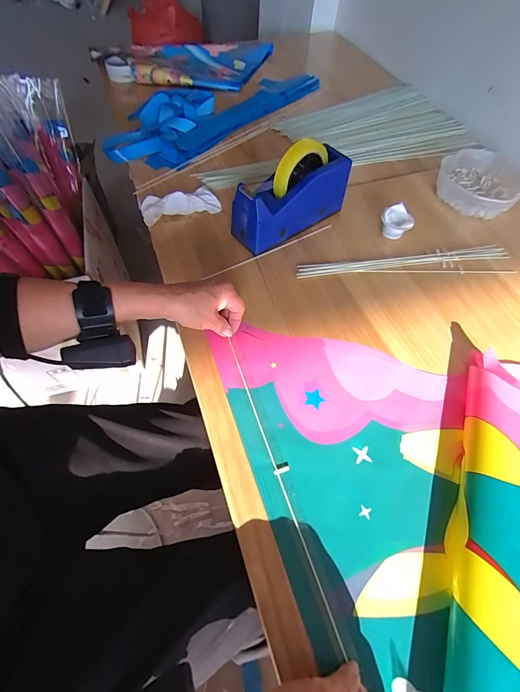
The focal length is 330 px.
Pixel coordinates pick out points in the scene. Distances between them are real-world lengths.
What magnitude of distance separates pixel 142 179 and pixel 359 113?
1.823ft

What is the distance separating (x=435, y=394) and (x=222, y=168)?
1.945 feet

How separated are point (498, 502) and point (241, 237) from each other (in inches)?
18.78

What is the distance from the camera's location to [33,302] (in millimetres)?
312

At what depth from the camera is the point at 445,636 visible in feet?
0.980

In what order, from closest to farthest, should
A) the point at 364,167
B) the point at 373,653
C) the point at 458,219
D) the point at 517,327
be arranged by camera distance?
the point at 373,653 → the point at 517,327 → the point at 458,219 → the point at 364,167

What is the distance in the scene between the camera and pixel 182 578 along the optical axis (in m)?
0.352

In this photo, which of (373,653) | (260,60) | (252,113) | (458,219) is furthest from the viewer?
(260,60)

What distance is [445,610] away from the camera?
1.011 feet

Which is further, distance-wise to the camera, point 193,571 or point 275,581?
point 193,571

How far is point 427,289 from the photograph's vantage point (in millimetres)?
522

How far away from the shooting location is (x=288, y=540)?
33.2 cm

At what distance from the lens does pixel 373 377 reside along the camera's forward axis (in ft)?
1.398

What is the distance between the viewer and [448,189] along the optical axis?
0.617 meters

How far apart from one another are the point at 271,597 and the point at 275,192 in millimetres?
510

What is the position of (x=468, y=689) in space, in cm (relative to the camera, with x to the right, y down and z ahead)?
(16.5, 27.1, 25.8)

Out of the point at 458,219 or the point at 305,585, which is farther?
the point at 458,219

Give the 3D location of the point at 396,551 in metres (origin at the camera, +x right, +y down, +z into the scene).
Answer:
(0.138, 0.209, 0.331)

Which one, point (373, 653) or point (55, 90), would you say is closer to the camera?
point (373, 653)

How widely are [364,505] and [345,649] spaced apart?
0.121m

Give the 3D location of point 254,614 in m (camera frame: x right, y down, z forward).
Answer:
(-0.005, 0.267, 0.325)

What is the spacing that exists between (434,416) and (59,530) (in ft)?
1.427

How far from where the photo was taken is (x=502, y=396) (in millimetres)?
392
